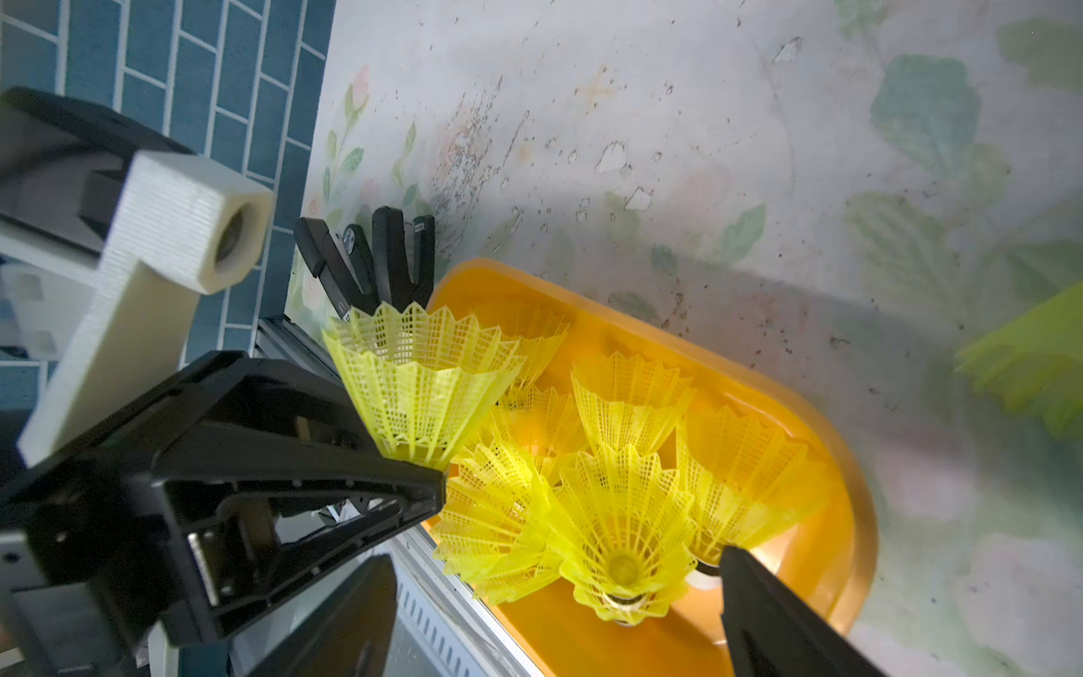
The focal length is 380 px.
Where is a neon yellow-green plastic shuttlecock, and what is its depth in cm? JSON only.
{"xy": [426, 370], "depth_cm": 12.5}
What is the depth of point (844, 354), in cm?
17.5
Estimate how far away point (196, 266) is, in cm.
10.5
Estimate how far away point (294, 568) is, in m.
0.126
